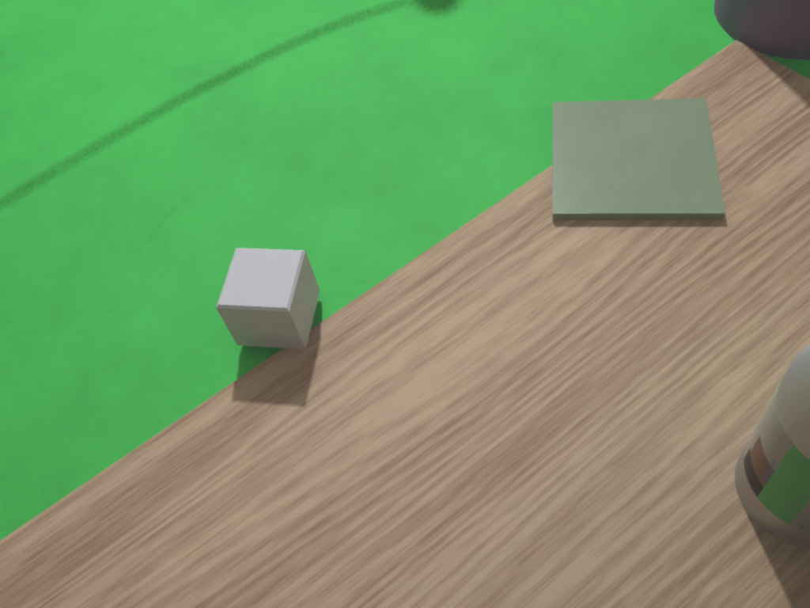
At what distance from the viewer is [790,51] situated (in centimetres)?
40.7

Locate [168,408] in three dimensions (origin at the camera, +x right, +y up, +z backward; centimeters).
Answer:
(-10.2, -4.5, -33.5)

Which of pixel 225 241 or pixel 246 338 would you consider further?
pixel 225 241

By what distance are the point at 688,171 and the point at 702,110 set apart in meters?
0.04

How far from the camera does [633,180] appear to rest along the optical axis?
365 millimetres

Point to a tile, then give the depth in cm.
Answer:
[634,161], 37.2 cm

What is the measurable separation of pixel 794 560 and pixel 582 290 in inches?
5.17

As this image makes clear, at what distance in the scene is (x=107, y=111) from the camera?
45.5cm

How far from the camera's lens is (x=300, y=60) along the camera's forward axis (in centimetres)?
46.0

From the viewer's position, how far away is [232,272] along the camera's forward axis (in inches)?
12.94

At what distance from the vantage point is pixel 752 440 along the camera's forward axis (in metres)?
0.26

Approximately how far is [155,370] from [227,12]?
26.3 cm

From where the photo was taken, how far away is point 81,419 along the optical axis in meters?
0.34

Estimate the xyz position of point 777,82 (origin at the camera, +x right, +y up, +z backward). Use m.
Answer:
(0.190, 0.113, -0.397)

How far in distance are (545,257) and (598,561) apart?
136mm

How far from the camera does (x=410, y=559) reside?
11.13 inches

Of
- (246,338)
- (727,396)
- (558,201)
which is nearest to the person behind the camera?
(727,396)

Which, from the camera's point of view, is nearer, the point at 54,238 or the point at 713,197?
the point at 713,197
